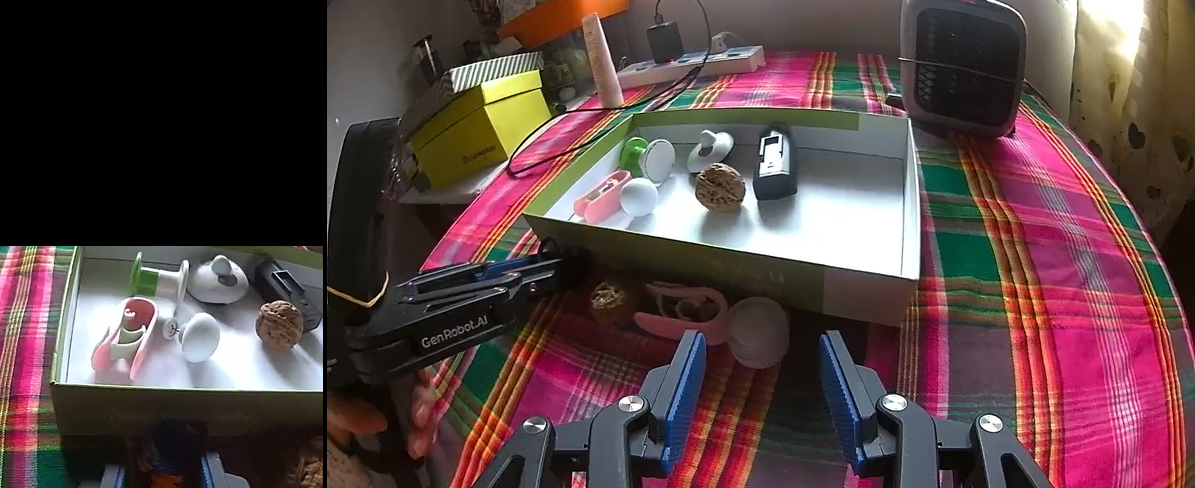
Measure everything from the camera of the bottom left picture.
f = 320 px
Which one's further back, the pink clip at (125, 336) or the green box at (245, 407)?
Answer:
pink clip
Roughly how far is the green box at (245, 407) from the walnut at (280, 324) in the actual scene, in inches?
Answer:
2.8
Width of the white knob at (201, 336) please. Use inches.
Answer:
1.0
